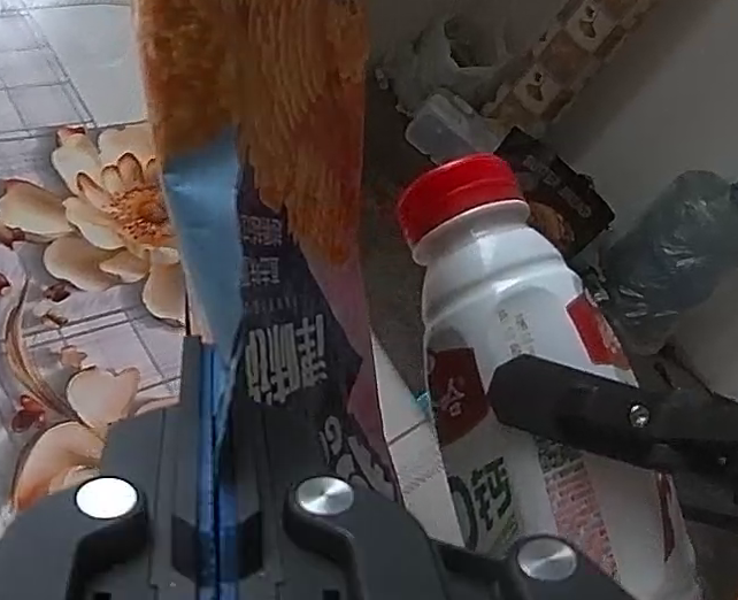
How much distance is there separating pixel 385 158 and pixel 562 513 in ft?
4.182

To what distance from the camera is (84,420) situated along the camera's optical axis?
0.743 ft

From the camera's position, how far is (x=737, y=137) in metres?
1.511

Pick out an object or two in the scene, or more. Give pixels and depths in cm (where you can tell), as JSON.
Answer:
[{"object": "water jug", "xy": [694, 233]}, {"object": "patterned roll", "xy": [602, 15], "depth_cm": 142.3}, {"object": "bottle", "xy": [522, 325], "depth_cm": 21.1}]

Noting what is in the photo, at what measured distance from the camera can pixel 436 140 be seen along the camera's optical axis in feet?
4.939

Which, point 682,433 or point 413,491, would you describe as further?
point 413,491

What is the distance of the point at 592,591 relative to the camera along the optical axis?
7.3 cm

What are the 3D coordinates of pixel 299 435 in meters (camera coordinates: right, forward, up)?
(-0.009, 0.100, -0.019)

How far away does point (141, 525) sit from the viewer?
0.078 m

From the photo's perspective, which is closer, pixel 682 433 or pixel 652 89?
pixel 682 433

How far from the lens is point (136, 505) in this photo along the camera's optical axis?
3.09 inches

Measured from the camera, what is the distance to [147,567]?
0.245 feet

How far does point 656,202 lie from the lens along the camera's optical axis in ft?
5.061

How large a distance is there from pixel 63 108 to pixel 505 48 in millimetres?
1590

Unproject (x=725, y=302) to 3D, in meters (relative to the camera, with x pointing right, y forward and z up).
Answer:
(0.921, 1.646, -0.041)

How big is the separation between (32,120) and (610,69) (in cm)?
160.4

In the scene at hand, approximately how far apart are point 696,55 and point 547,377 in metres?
1.609

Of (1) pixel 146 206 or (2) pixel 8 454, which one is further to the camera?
(1) pixel 146 206
